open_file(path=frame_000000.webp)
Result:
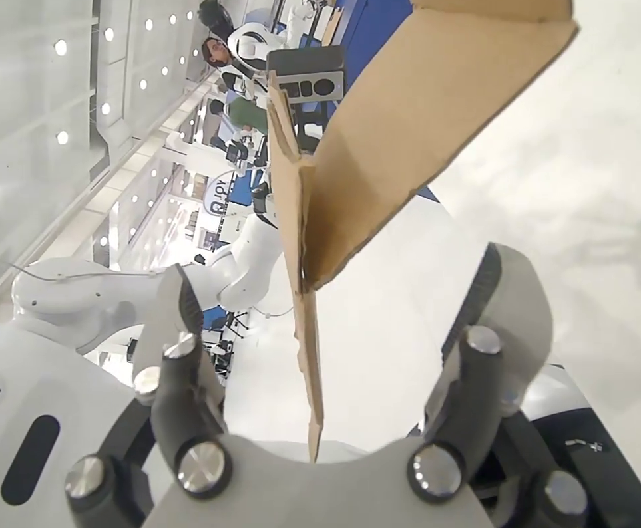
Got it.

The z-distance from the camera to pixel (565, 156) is 0.3 m.
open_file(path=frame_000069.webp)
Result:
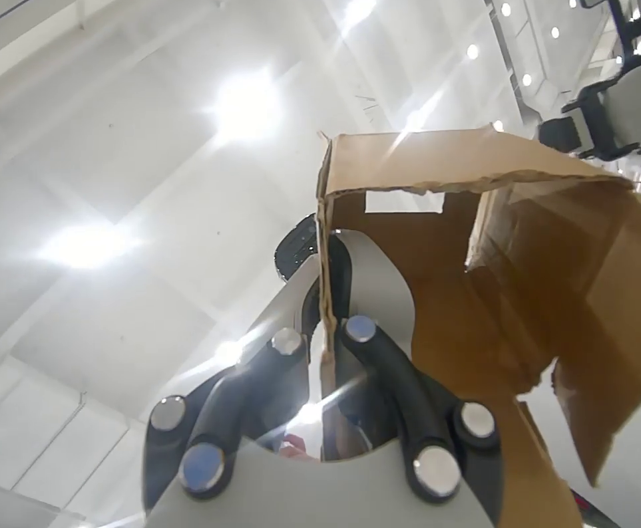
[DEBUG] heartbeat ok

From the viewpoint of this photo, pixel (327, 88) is 3.9 m away.
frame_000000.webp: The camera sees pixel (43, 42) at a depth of 3.5 m.
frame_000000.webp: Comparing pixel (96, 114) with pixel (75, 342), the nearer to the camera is pixel (75, 342).
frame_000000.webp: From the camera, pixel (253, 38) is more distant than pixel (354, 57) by 0.7 m.
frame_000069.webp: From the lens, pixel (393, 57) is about 4.1 m away.
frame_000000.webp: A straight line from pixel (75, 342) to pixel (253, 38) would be 2.0 m long.
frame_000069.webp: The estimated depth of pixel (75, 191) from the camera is 3.4 m.
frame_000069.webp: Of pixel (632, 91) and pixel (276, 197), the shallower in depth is pixel (632, 91).
